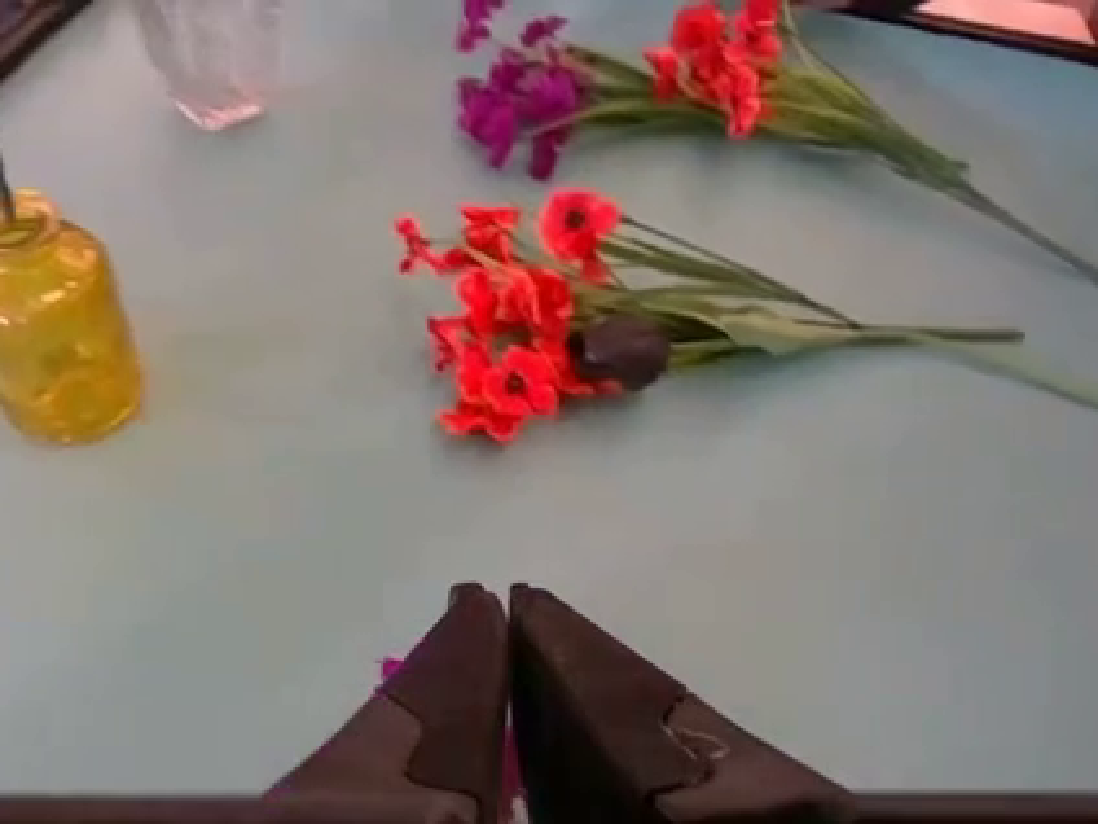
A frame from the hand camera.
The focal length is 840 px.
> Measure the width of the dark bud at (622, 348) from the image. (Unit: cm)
Roughly 3.1 cm.
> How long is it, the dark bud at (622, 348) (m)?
It measures roughly 0.044 m.
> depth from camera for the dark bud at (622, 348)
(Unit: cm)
Around 37.3 cm.
